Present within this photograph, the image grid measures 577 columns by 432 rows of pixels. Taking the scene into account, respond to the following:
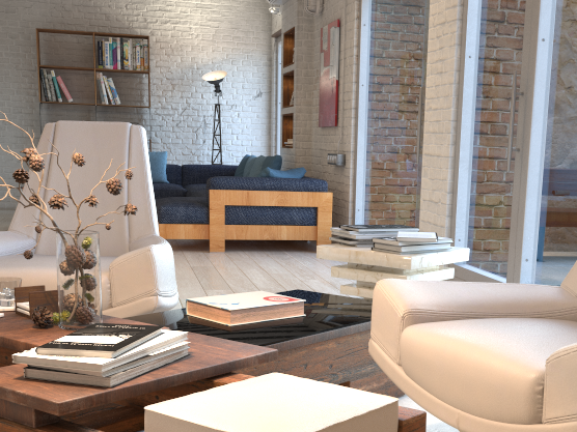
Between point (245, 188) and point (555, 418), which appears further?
point (245, 188)

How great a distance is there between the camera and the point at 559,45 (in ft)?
14.8

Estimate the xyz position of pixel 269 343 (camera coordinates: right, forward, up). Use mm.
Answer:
(-59, 2713, -383)

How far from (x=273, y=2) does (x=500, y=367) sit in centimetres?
884

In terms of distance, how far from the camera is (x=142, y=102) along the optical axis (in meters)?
12.3

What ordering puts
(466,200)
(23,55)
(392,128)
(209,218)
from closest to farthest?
(466,200) → (392,128) → (209,218) → (23,55)

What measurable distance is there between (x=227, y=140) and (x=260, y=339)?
993 cm

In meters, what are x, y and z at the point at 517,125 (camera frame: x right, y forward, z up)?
(1.21, 4.81, 0.47)

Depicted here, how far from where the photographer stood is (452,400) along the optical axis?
2355mm

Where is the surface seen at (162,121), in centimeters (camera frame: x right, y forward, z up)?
(-163, 1241, 120)

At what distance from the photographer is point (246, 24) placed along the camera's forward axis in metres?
12.5

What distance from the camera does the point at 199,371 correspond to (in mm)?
2205

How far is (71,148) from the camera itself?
430 cm

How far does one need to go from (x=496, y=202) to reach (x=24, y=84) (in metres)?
8.34

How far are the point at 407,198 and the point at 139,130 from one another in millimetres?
3024

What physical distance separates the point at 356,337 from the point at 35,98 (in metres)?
9.81

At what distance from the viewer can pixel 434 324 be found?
260 cm

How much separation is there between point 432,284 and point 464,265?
290 centimetres

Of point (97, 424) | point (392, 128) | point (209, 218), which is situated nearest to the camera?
point (97, 424)

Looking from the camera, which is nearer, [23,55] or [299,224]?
[299,224]

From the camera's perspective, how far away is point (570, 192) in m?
4.33

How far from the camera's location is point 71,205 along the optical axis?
13.9 ft

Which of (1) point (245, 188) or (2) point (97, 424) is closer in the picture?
(2) point (97, 424)
